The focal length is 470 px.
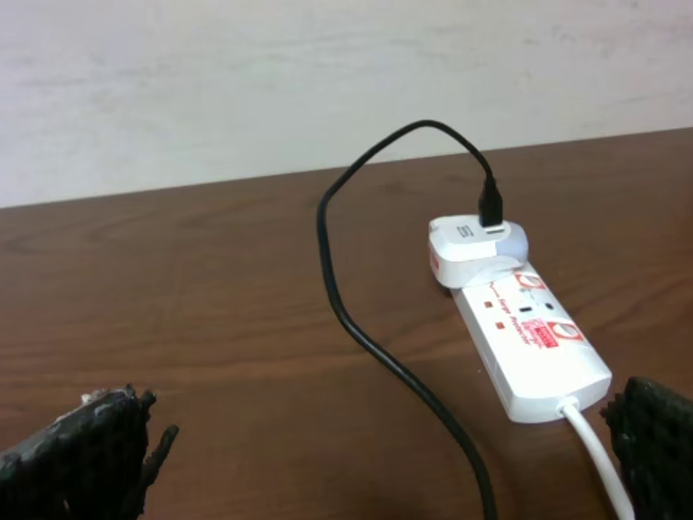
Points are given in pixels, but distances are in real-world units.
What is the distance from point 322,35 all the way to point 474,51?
0.180m

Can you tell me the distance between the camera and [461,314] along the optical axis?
1.123ft

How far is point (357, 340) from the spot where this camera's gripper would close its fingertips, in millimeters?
238

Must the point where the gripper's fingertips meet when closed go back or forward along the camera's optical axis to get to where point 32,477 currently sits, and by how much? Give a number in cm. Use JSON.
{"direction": "back", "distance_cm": 2.6}

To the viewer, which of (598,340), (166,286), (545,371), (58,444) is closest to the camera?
(58,444)

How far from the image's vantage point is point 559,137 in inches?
24.19

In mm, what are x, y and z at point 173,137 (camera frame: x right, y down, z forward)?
(-208, -148, 577)

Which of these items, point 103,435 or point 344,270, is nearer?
point 103,435

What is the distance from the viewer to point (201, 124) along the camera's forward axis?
571 millimetres

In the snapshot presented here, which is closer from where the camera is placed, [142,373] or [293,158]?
[142,373]

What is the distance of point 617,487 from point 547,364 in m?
0.194

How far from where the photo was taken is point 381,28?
0.526 metres

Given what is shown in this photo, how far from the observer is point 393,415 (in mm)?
277

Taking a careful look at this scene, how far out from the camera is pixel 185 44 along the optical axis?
1.710ft

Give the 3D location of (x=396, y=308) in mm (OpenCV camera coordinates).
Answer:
(39, 37, 356)

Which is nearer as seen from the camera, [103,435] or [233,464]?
[103,435]

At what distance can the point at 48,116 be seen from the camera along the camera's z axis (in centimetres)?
55.2

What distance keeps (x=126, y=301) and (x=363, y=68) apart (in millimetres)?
361

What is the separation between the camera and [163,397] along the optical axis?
1.020 feet

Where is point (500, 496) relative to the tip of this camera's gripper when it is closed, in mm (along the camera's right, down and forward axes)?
(72, 83, 133)

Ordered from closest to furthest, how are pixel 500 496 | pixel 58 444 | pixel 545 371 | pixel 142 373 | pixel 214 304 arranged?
1. pixel 58 444
2. pixel 500 496
3. pixel 545 371
4. pixel 142 373
5. pixel 214 304

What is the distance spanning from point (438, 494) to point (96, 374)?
24.7 cm

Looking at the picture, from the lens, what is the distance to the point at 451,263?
1.071 ft

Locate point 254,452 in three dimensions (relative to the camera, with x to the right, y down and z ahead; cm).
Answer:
(-5.1, 10.9, 26.8)

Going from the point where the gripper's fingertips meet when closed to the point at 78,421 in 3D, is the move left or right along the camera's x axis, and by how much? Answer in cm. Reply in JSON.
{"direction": "left", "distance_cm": 5.0}

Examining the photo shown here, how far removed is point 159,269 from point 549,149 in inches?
18.73

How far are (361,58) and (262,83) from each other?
0.119m
